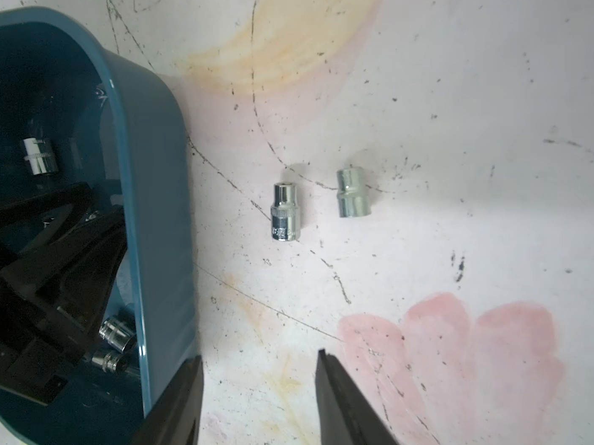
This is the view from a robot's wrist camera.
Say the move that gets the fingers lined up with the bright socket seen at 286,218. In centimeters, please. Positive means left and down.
-1.6, -1.6
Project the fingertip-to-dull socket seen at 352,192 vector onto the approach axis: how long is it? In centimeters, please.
6.8
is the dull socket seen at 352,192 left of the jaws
no
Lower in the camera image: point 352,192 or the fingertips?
the fingertips
